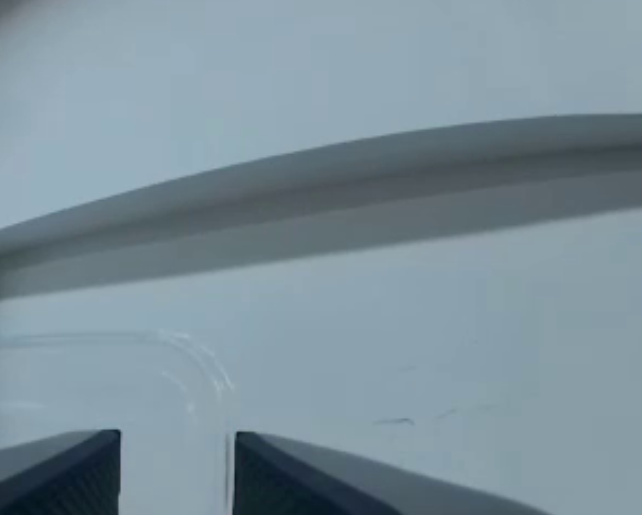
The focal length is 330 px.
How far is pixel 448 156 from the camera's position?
28.79 inches

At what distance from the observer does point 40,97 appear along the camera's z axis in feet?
2.21

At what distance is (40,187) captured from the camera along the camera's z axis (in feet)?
1.91

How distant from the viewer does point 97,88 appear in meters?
0.67

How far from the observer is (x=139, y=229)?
0.72 metres

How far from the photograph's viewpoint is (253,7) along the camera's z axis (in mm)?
730

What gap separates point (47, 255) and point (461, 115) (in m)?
1.04

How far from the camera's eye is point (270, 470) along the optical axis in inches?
3.32

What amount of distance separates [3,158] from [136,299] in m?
0.60

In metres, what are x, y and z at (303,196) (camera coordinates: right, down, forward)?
(-0.035, -0.135, 0.751)

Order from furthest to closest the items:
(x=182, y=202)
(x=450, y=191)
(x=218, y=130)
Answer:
(x=450, y=191) → (x=182, y=202) → (x=218, y=130)

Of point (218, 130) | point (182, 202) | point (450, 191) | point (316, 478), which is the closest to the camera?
point (316, 478)

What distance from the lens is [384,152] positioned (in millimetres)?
668

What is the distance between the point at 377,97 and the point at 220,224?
0.42 meters

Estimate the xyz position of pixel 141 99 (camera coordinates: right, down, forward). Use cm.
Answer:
(-38.5, -38.0, 64.7)

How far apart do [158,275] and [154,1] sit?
84.0 centimetres

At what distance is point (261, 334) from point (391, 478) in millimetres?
603

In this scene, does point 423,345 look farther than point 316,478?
Yes

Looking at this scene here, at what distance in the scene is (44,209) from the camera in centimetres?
56.4

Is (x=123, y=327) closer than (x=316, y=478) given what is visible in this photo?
No

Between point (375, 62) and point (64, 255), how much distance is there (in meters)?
0.88

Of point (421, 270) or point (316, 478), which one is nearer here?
point (316, 478)

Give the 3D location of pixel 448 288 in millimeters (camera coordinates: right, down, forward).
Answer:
(255, 58, 701)
